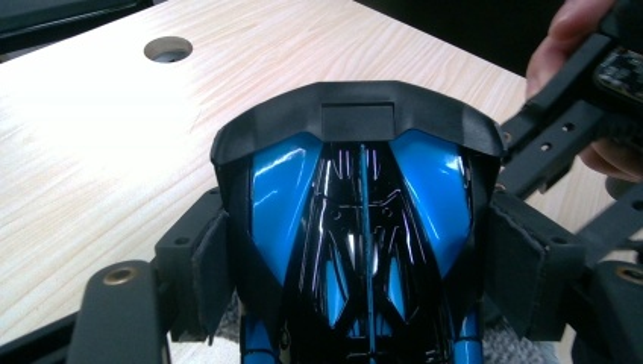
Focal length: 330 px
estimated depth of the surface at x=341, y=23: 0.424 metres
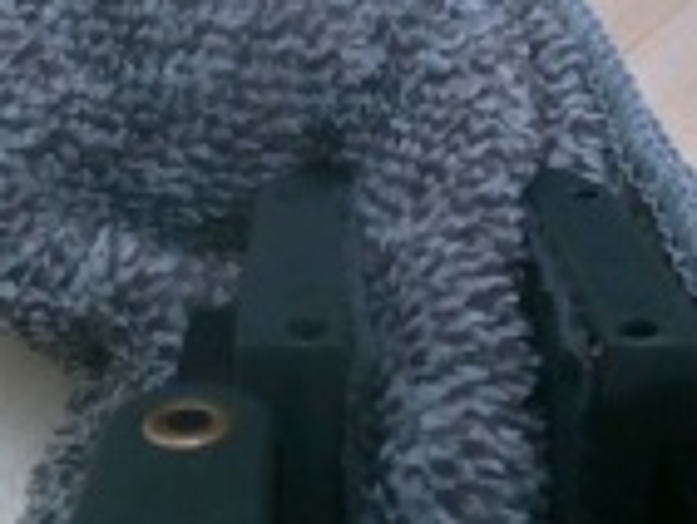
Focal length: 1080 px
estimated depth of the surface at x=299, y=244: 0.081 metres
